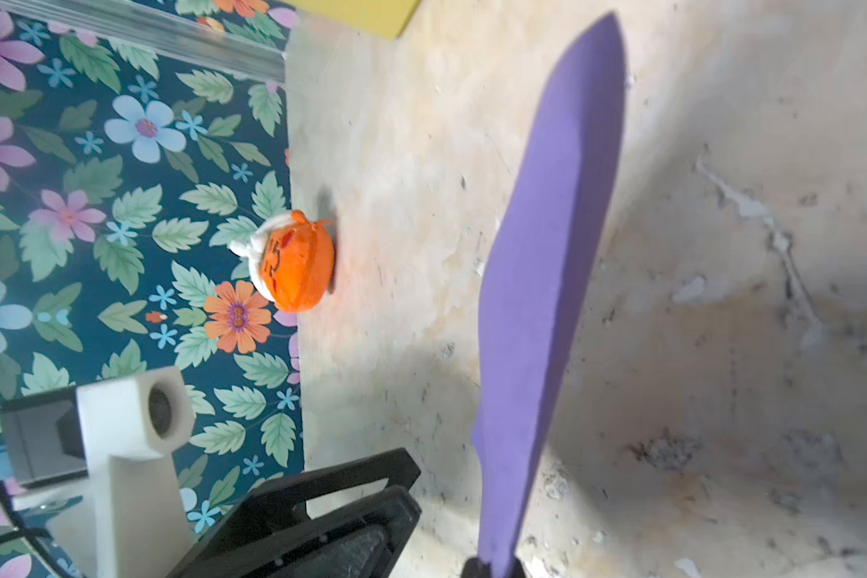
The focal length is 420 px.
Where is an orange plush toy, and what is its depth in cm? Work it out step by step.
Pixel: (288, 251)
Endpoints: (267, 219), (320, 299)
Span in pixels = √((320 − 267)² + (299 − 219)²) = 96 px
Physical span ≈ 9.3 cm
Distance from the camera = focal length × physical span / span in pixels = 420 × 9.3 / 96 = 40.7 cm
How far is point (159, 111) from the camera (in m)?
0.624
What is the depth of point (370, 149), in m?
0.338
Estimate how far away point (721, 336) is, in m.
0.115
